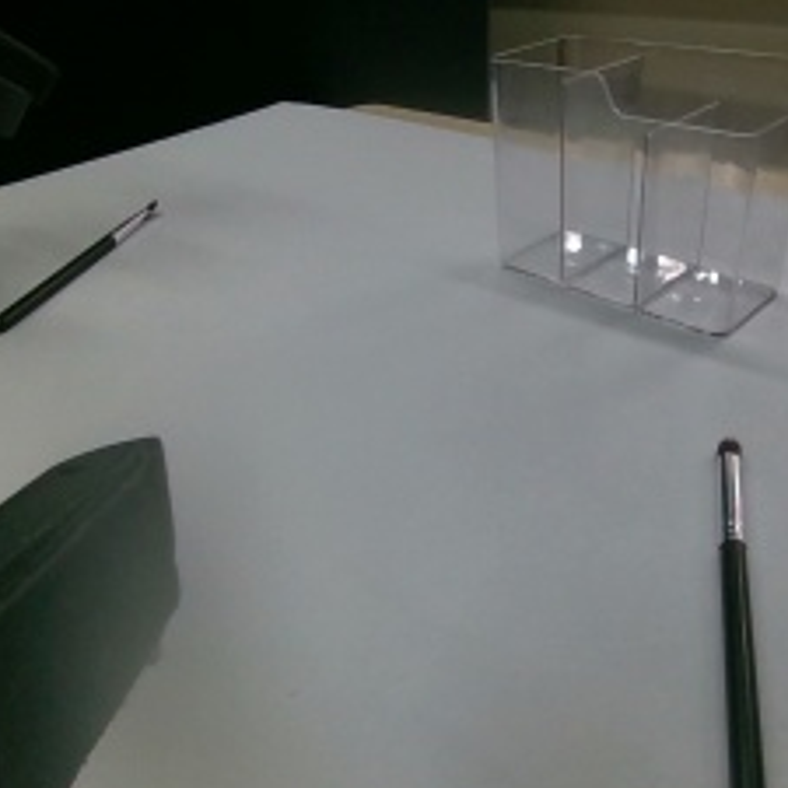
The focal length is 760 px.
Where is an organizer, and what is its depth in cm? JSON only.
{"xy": [649, 134], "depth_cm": 29.4}
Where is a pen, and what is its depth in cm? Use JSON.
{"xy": [92, 253], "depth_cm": 42.6}
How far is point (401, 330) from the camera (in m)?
0.343
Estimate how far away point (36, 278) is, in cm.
41.5
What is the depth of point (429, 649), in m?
0.202
